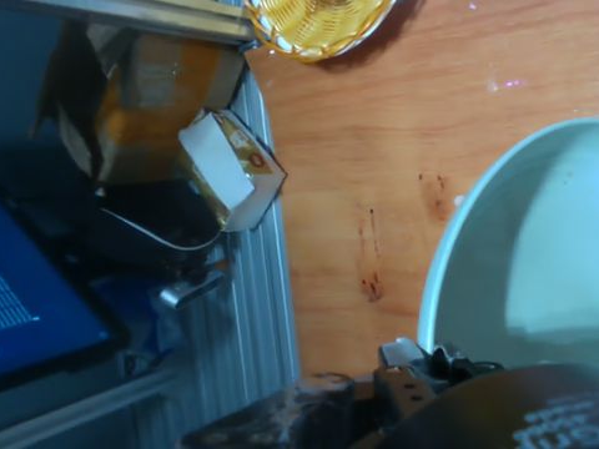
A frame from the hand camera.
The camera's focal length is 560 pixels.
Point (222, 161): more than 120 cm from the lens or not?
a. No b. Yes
a

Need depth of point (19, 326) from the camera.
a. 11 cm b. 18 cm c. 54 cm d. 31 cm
c

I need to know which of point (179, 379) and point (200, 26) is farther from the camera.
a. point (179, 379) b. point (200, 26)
a

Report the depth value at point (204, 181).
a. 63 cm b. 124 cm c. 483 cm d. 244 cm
a

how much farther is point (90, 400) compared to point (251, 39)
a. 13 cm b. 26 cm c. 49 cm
a

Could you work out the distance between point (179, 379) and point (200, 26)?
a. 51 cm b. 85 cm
a

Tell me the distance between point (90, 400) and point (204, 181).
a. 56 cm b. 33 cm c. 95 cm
b

